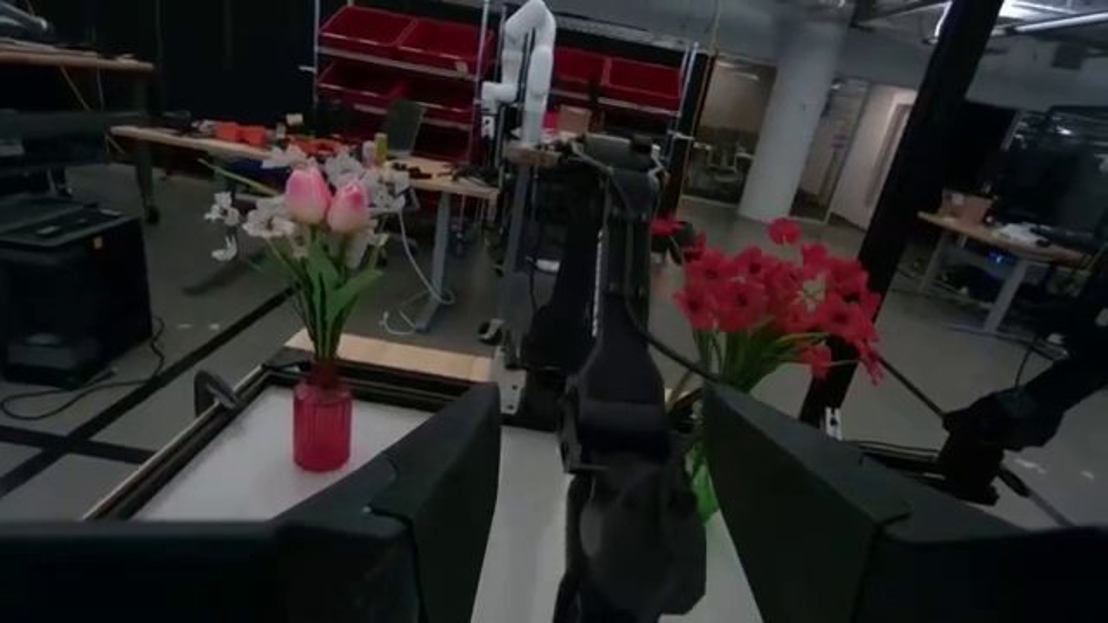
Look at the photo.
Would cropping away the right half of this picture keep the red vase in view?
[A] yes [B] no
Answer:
A
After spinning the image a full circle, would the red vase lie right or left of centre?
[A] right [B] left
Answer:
B
